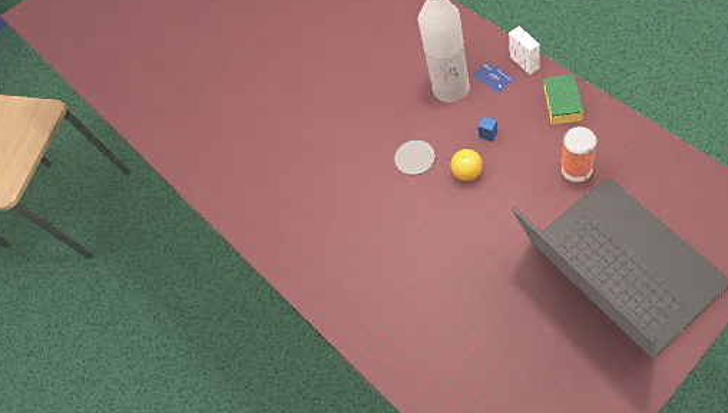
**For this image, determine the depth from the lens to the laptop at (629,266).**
125 cm

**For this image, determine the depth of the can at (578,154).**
127 cm

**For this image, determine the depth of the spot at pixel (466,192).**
142 cm

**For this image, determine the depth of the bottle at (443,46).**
138 cm

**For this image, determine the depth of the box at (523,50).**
148 cm

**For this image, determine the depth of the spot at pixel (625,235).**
128 cm

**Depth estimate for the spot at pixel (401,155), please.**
150 cm

